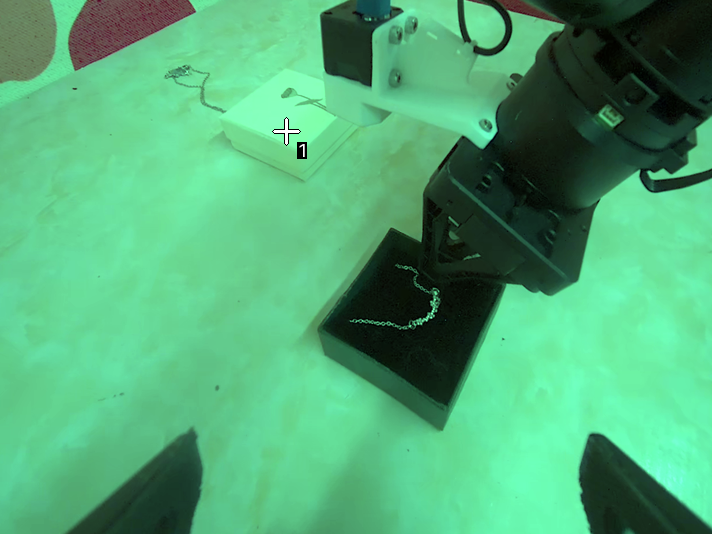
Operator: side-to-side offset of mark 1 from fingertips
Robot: left 87 mm
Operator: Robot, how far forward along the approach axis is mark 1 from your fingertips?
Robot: roughly 254 mm
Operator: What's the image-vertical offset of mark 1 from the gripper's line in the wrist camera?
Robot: up 11 mm
